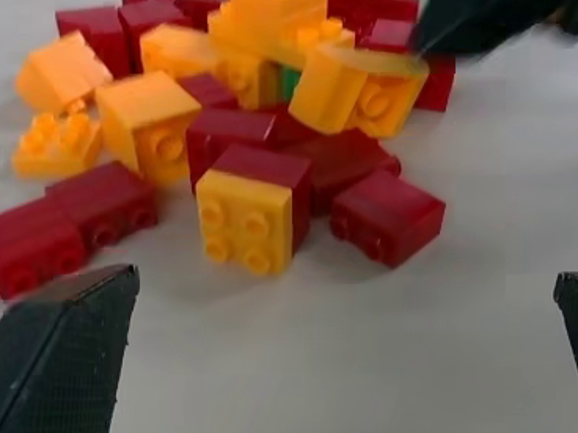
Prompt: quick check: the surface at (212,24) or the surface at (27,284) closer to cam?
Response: surface at (27,284)

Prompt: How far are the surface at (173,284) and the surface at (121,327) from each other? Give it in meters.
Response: 0.127

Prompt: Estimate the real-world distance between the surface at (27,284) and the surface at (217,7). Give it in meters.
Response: 0.168

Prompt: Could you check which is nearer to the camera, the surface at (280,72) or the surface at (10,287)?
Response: surface at (10,287)

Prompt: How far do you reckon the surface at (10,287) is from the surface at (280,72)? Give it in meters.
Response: 0.144

